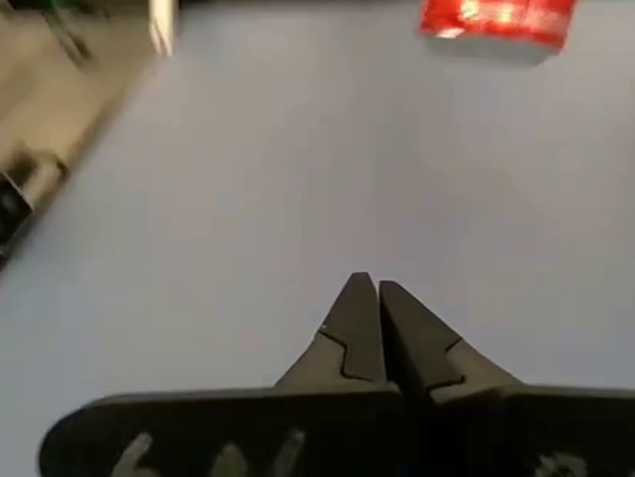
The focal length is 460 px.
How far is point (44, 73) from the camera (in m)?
0.44
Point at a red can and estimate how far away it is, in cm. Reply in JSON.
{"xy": [496, 6], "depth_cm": 19.7}
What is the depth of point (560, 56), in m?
0.42
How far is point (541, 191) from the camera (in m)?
0.31
